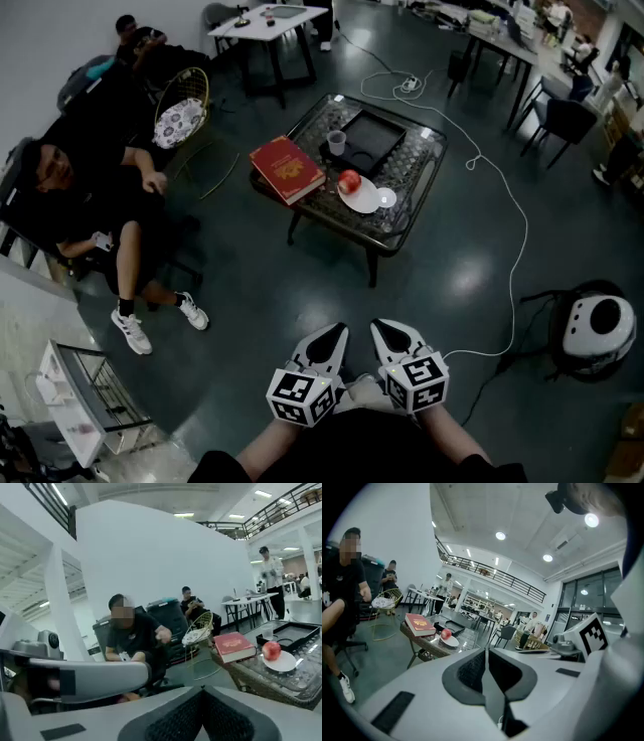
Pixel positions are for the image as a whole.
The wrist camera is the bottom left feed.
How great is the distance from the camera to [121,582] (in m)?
2.648

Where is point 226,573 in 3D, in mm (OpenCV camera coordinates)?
(1607, -1004, 3012)

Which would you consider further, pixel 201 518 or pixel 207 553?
pixel 201 518

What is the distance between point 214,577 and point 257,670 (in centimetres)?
289.7

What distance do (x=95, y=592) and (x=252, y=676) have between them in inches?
110.45

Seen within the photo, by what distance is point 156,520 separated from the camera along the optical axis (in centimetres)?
275.0

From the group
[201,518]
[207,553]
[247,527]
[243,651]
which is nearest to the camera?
[243,651]

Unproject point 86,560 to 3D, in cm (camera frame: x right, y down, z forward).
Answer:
(-151.9, -100.6, 259.4)

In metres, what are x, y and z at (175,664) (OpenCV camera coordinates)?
(0.198, 0.835, 2.043)

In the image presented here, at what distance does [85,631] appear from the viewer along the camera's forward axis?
4440 millimetres

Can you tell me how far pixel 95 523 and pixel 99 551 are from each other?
2.231ft

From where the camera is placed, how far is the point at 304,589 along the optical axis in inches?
103.73

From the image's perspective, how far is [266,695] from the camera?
30.3 centimetres

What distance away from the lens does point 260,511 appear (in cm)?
354.2

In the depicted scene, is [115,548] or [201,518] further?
[201,518]

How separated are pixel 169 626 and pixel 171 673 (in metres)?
0.700

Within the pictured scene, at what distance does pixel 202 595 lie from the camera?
9.378ft

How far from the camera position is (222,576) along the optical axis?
9.771ft

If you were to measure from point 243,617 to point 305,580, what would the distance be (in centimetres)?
273.9

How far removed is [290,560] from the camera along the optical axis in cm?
383.8

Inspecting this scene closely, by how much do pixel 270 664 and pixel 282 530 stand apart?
5007 mm

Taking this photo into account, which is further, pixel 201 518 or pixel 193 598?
pixel 201 518

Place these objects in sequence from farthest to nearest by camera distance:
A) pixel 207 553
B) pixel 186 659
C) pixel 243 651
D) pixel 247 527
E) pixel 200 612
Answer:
pixel 247 527 → pixel 207 553 → pixel 200 612 → pixel 186 659 → pixel 243 651
